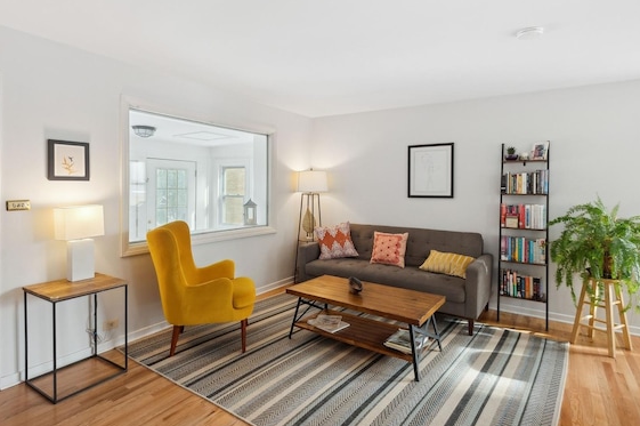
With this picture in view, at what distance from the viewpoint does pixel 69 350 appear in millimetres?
2867

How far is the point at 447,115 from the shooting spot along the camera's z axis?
4401mm

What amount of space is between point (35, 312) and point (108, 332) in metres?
0.58

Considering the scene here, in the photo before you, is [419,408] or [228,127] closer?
[419,408]

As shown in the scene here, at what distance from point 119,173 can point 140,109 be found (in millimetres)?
599

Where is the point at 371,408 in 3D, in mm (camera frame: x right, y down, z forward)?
(316, 1196, 2329)

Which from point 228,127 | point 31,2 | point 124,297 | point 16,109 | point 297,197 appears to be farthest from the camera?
point 297,197

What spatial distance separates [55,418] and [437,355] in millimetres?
2610

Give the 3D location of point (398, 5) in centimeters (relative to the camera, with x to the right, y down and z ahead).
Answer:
(44, -117, 212)

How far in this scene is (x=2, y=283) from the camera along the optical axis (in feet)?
8.30

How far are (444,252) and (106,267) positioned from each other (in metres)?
3.27

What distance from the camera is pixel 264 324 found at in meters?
3.65

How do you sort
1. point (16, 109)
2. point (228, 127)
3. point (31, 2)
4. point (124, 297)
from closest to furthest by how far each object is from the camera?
point (31, 2) → point (16, 109) → point (124, 297) → point (228, 127)

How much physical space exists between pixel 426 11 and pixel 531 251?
2.59 meters

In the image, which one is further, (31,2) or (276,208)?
(276,208)

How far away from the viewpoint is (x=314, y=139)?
5.48 m

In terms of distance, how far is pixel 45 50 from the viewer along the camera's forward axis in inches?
106

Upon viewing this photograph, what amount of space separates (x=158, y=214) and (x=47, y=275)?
4.29 ft

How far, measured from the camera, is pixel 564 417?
223 centimetres

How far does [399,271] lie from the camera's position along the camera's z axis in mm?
4004

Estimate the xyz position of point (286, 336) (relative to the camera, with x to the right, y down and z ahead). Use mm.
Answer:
(-293, 1096, 3383)

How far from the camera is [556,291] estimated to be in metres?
3.84

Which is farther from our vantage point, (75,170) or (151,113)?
(151,113)
